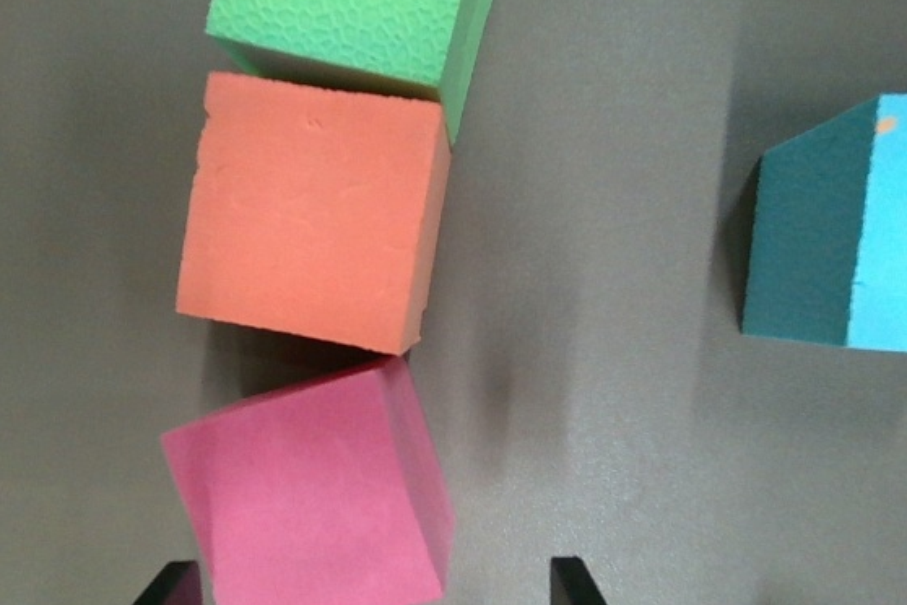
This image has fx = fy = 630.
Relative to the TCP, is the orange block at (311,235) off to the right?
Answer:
no
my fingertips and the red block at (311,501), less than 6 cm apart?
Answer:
yes
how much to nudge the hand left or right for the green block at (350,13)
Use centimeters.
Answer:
0.5 cm left
